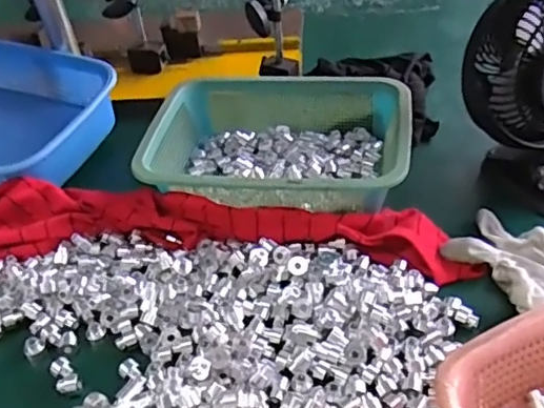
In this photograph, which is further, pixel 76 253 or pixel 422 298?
pixel 76 253

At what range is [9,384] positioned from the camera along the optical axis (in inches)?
20.01

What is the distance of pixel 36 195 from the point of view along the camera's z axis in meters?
0.632

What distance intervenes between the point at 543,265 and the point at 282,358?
24.6 cm

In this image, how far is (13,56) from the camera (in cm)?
80.0

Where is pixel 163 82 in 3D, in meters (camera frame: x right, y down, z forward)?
(-0.147, -0.165, 0.829)

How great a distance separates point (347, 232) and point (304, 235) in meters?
0.041

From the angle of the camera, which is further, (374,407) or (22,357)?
(22,357)

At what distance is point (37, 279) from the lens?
0.563 meters

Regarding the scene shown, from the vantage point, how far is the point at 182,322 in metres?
0.524

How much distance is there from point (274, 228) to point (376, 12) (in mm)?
544

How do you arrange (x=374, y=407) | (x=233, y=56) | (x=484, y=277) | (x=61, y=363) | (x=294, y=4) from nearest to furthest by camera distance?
(x=374, y=407)
(x=61, y=363)
(x=484, y=277)
(x=233, y=56)
(x=294, y=4)

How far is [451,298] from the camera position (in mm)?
519

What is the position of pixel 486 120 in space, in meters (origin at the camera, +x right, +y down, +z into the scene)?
(0.201, -0.078, 0.569)

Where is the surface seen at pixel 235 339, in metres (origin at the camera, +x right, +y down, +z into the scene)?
(-0.030, 0.110, 0.499)

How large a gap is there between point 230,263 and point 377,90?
0.877 feet

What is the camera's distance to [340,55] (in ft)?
2.862

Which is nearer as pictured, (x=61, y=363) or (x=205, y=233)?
(x=61, y=363)

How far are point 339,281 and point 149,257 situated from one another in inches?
7.23

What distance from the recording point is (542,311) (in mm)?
419

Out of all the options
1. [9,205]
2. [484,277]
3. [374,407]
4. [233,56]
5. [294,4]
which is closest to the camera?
[374,407]

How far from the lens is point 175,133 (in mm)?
691

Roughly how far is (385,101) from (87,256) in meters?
0.357
